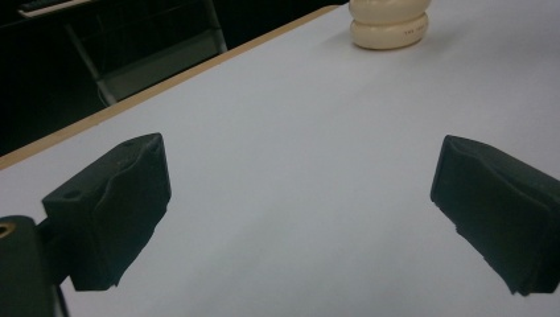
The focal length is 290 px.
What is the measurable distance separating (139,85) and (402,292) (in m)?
1.816

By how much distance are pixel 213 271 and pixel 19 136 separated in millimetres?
1967

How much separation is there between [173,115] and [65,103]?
1637 millimetres

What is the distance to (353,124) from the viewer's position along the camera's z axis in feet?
0.881

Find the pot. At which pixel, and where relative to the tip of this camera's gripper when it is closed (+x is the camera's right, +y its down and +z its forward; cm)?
(387, 29), offset (13.4, -16.2, 26.0)

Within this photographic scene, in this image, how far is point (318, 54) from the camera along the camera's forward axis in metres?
0.425

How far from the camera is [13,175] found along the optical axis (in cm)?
30.7

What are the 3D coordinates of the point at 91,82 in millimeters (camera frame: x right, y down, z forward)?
(-1012, -410, 1529)

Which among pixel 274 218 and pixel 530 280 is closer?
pixel 530 280

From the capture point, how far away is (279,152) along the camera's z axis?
25.6cm

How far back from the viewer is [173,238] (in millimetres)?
200

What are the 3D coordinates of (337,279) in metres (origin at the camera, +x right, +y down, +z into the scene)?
(0.032, 0.066, 0.157)

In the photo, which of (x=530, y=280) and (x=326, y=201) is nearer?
(x=530, y=280)

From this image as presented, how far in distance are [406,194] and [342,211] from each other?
0.045m

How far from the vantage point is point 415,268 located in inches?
6.07

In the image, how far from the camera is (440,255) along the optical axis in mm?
157

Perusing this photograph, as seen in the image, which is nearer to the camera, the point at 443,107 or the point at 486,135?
the point at 486,135

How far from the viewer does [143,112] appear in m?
0.372
